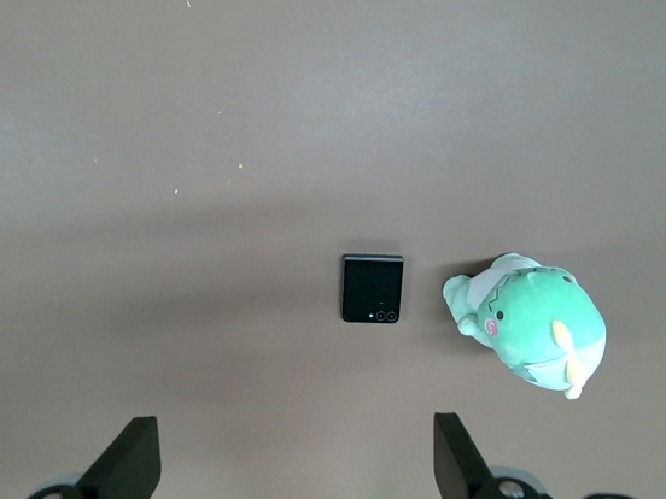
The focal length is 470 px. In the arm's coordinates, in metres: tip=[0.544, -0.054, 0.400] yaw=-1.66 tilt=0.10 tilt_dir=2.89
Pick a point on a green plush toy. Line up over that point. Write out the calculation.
Green plush toy: pixel (526, 309)
Spot straight below the gripper: (320, 232)
Error right in the picture ~ 0.181 m
Error up in the picture ~ -0.039 m
Picture right, in the arm's axes = (cos(yaw), sin(yaw)) = (cos(-1.66), sin(-1.66)) = (-0.089, -0.996)
Picture up, in the arm's axes = (-sin(yaw), cos(yaw)) = (0.996, -0.089)
Move = error right * picture right + error up * picture up = 0.181 * (-0.089, -0.996) + (-0.039) * (0.996, -0.089) = (-0.055, -0.177) m
Target = tip + move = (0.544, -0.054) + (-0.055, -0.177) = (0.489, -0.231) m
Distance to move = sqrt((-0.055)**2 + (-0.177)**2) = 0.185 m
Lined up before the move (within 0.02 m)? 0.185 >= 0.02, so no
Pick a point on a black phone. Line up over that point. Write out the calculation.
Black phone: pixel (371, 299)
Spot straight below the gripper: (320, 232)
Error right in the picture ~ 0.061 m
Error up in the picture ~ -0.080 m
Picture right, in the arm's axes = (cos(yaw), sin(yaw)) = (cos(-1.66), sin(-1.66)) = (-0.089, -0.996)
Picture up, in the arm's axes = (-sin(yaw), cos(yaw)) = (0.996, -0.089)
Move = error right * picture right + error up * picture up = 0.061 * (-0.089, -0.996) + (-0.080) * (0.996, -0.089) = (-0.085, -0.054) m
Target = tip + move = (0.544, -0.054) + (-0.085, -0.054) = (0.459, -0.108) m
Distance to move = sqrt((-0.085)**2 + (-0.054)**2) = 0.101 m
Lined up before the move (within 0.02 m)? 0.101 >= 0.02, so no
